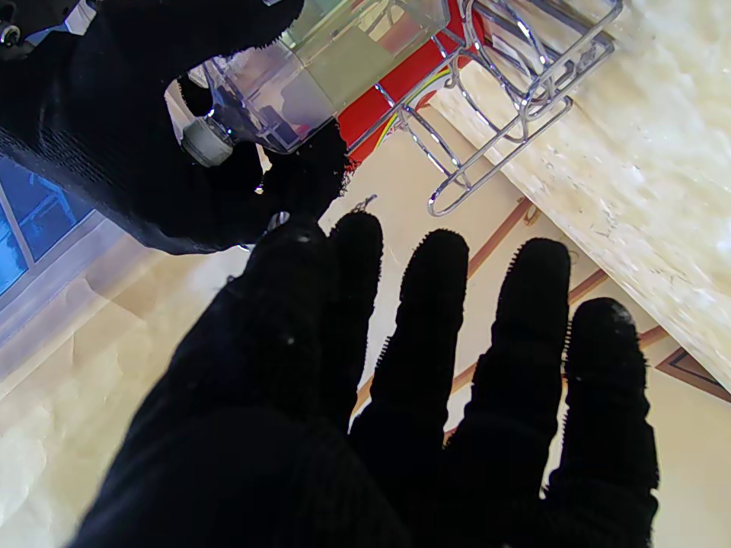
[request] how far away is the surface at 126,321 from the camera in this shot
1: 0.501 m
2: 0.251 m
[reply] 1
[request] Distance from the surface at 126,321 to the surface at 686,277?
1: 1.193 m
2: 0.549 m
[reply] 2
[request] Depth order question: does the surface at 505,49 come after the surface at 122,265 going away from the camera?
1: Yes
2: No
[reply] 2
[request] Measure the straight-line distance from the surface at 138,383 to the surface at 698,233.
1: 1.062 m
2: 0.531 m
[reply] 2
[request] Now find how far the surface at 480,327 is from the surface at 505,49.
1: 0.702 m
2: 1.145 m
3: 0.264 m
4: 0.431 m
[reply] 3
